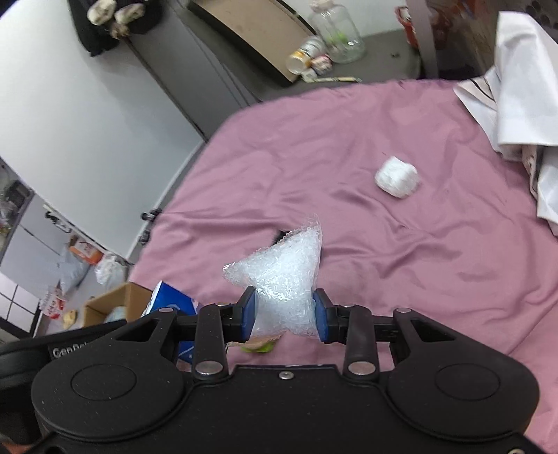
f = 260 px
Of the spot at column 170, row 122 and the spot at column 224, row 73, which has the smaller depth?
spot at column 224, row 73
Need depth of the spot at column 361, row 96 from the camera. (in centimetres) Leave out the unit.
40.7
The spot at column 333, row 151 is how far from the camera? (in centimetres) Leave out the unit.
36.8
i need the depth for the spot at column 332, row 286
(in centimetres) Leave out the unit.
25.4
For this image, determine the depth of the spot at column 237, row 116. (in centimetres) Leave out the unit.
58.7
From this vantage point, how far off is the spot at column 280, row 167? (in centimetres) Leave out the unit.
40.4
